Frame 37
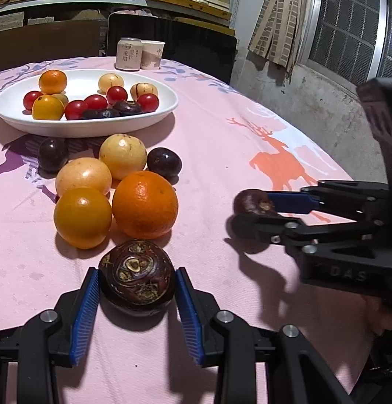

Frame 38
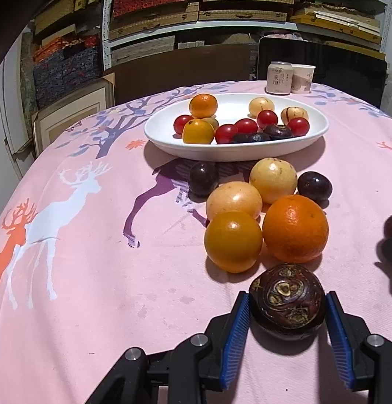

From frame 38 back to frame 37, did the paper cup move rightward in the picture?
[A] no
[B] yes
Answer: [A]
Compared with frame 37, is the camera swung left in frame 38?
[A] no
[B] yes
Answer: [B]
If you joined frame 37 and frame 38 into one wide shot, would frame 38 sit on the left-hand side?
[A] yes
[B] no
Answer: [A]
